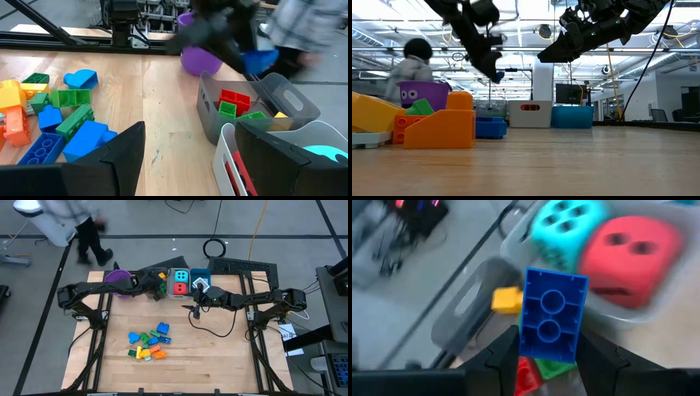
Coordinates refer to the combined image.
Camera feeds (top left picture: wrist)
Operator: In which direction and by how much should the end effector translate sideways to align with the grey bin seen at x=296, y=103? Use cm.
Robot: Just about 23.1cm to the right.
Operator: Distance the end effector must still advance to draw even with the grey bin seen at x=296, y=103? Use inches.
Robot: The grey bin seen at x=296, y=103: 9.0in.
